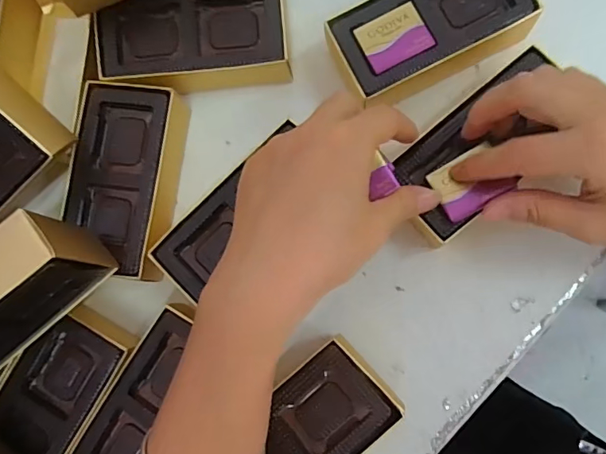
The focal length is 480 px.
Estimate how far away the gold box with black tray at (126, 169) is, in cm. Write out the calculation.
Opposite edges: (155, 87), (121, 276)
Physical size ≈ 11.8 cm
Size in the image = sqrt((155 - 121)^2 + (276 - 87)^2) = 192 px
Distance = focal length * physical size / size in the image = 480 * 11.8 / 192 = 29.5 cm
